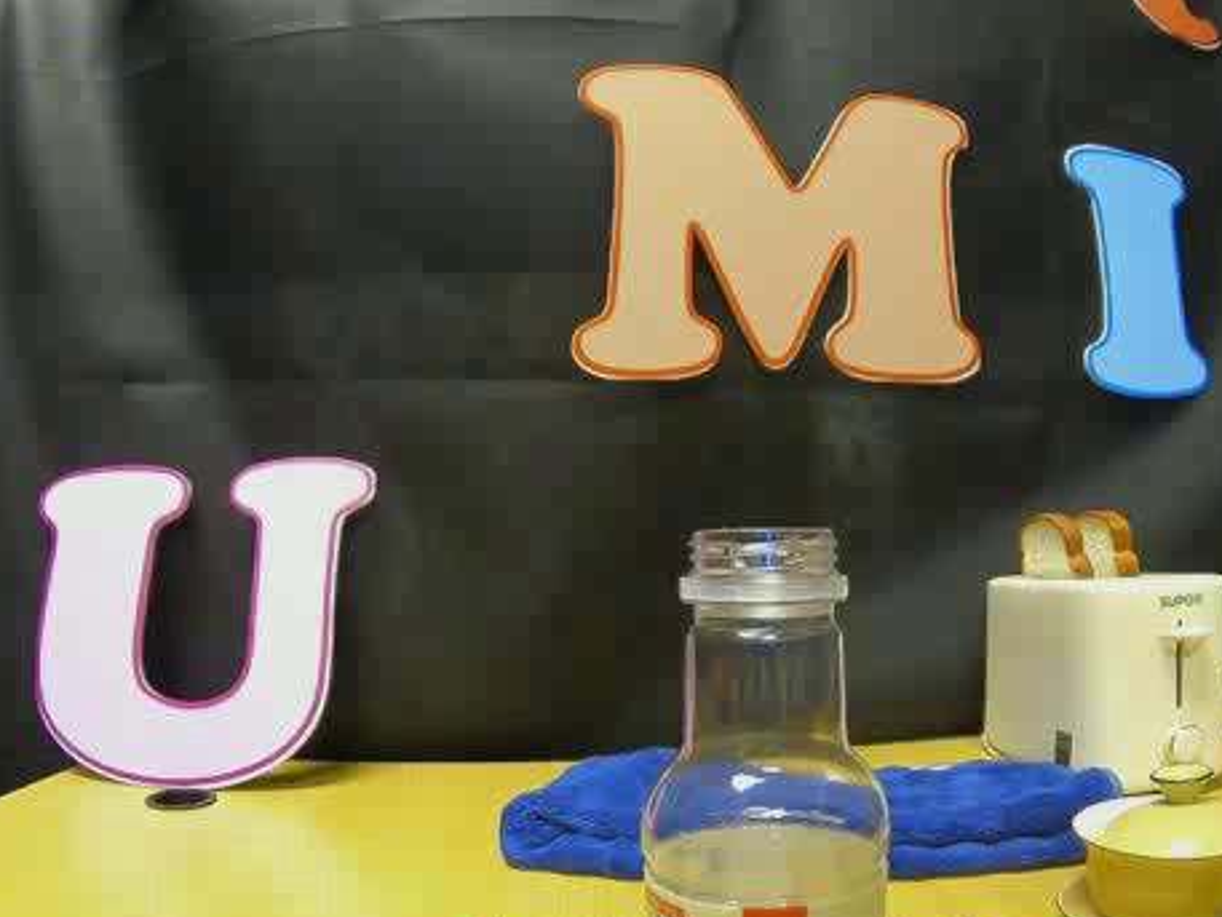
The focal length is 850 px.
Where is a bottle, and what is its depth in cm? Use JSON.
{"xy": [760, 827], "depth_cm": 17.7}
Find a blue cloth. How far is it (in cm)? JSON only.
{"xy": [974, 814], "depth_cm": 41.3}
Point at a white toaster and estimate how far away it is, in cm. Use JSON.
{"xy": [1105, 648], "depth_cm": 49.3}
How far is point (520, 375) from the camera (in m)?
0.636
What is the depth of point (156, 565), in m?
0.581
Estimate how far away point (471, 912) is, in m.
0.359
